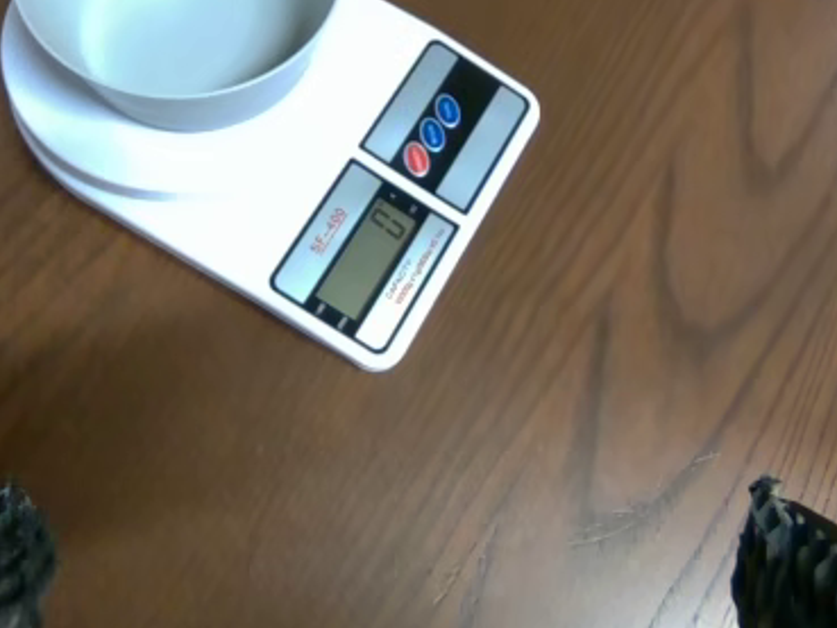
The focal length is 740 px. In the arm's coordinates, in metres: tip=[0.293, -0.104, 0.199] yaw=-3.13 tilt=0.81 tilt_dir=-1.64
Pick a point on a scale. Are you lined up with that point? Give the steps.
Scale: at (320, 200)
Going straight down, the gripper lands at: (352, 545)
Error right in the picture ≈ -0.018 m
Error up in the picture ≈ 0.136 m
Picture right, in the arm's axes = (cos(yaw), sin(yaw)) = (cos(-3.13), sin(-3.13)) = (-1.000, -0.012)
Picture up, in the arm's axes = (-sin(yaw), cos(yaw)) = (0.012, -1.000)
Move = error right × picture right + error up × picture up = -0.018 × (-1.000, -0.012) + 0.136 × (0.012, -1.000) = (0.020, -0.136) m
Target = tip + move = (0.293, -0.104) + (0.020, -0.136) = (0.313, -0.240) m
Length of the move = √(0.020² + (-0.136)²) = 0.137 m
Lined up (within 0.02 m)? 0.137 ≥ 0.02, so no
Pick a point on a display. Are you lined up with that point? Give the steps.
Display: at (377, 243)
Going straight down, the gripper lands at: (352, 545)
Error right in the picture ≈ 0.006 m
Error up in the picture ≈ 0.120 m
Picture right, in the arm's axes = (cos(yaw), sin(yaw)) = (cos(-3.13), sin(-3.13)) = (-1.000, -0.012)
Picture up, in the arm's axes = (-sin(yaw), cos(yaw)) = (0.012, -1.000)
Move = error right × picture right + error up × picture up = 0.006 × (-1.000, -0.012) + 0.120 × (0.012, -1.000) = (-0.005, -0.120) m
Target = tip + move = (0.293, -0.104) + (-0.005, -0.120) = (0.288, -0.224) m
Length of the move = √((-0.005)² + (-0.120)²) = 0.120 m
Lined up (within 0.02 m)? 0.120 ≥ 0.02, so no
